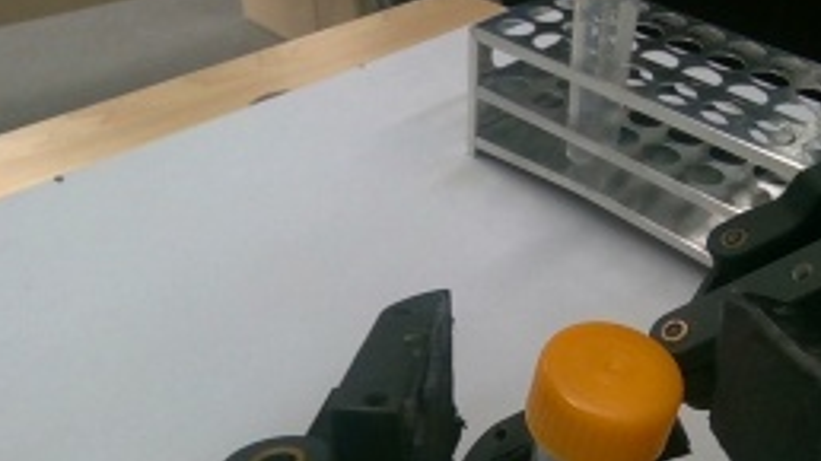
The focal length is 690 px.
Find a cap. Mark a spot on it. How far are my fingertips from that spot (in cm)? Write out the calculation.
Where the fingertips would meet: pixel (573, 382), depth ≈ 11.4 cm
Cap: pixel (606, 392), depth ≈ 9.6 cm
Forward = object depth − fingertip depth = 9.6 − 11.4 = -1.8 cm
Right of the fingertips ≈ 0.3 cm
Down from the fingertips ≈ 0.0 cm
Distance = √(forward² + right² + down²) = √((-1.8)² + 0.3² + 0.0²) = 1.8 cm
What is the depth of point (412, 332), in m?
0.095
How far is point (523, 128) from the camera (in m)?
0.377
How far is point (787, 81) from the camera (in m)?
0.321
